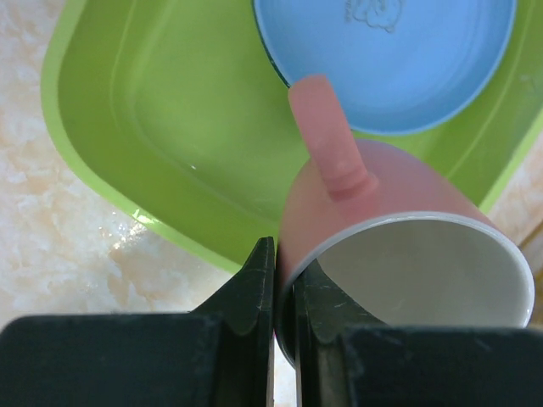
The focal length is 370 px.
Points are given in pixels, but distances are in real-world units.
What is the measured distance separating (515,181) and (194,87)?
30.6cm

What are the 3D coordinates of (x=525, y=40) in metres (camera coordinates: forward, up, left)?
(0.280, 0.129, -0.201)

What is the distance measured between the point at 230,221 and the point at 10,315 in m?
0.18

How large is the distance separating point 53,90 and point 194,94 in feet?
0.34

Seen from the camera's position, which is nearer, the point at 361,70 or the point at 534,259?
the point at 361,70

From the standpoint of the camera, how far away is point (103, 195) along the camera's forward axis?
8.05 inches

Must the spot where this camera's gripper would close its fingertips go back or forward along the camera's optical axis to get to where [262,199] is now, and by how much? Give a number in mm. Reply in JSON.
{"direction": "forward", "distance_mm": 149}

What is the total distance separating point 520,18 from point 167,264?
1.146 ft

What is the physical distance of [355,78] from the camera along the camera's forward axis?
28.0 centimetres

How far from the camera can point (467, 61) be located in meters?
0.28

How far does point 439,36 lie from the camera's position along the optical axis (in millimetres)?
284

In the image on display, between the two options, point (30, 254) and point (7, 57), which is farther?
point (30, 254)

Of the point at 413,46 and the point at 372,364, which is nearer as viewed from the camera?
the point at 372,364

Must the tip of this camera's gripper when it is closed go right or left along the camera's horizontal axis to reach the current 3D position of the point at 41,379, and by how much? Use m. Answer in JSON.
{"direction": "left", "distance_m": 0.025}

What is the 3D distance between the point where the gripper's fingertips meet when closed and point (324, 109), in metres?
0.06

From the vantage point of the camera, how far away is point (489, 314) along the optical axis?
12.9cm

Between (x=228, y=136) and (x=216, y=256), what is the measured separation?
0.10m

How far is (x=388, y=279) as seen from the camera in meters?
0.17

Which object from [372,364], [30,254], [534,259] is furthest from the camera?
[534,259]

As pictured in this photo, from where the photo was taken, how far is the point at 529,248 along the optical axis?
0.36m

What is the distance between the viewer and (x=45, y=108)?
7.54 inches

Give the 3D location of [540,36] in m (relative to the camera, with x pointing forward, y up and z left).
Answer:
(0.270, 0.128, -0.206)

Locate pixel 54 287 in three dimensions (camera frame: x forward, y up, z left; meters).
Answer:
(0.287, -0.065, 0.168)

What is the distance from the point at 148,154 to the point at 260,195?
0.09 m

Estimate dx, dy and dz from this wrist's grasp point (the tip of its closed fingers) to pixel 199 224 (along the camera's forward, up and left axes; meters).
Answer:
(0.092, 0.006, 0.052)

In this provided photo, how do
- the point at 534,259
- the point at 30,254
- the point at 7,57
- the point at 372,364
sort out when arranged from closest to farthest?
the point at 372,364 < the point at 7,57 < the point at 30,254 < the point at 534,259

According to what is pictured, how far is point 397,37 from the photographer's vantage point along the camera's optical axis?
280mm
